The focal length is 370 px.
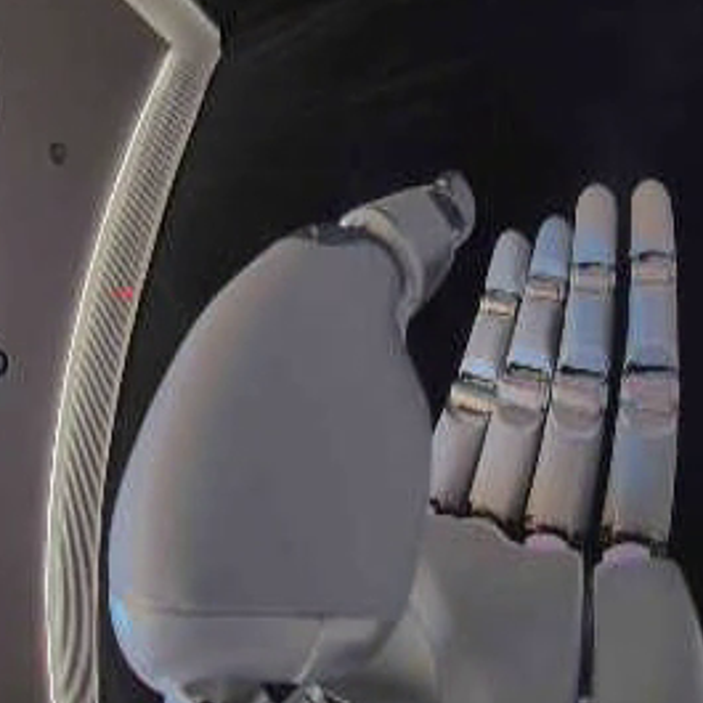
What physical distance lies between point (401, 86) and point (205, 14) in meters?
1.173

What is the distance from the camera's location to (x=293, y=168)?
36.02 inches

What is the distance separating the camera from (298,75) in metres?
0.999

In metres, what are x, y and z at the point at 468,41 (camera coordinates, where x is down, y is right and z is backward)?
(-0.585, 0.265, -0.686)

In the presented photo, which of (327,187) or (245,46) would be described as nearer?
(327,187)

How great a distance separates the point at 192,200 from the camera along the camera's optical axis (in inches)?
46.77

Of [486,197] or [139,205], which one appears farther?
[139,205]

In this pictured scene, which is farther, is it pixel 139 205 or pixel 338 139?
pixel 139 205

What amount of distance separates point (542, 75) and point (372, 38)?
0.508 meters

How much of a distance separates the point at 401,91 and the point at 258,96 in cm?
59.6

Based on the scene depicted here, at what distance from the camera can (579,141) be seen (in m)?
0.520

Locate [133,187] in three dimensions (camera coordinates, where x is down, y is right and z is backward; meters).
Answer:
(-0.500, -0.888, -1.245)

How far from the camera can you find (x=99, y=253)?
119.0 centimetres

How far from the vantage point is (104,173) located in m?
1.182

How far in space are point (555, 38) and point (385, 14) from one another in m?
0.508

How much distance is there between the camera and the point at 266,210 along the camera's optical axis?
94.3cm

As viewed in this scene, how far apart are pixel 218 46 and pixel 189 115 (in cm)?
35.6

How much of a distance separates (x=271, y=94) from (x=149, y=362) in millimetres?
830

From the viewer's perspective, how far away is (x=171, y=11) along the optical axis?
1169 mm

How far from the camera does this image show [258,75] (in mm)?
1134

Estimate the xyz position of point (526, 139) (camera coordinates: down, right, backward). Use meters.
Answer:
(-0.322, 0.331, -0.580)
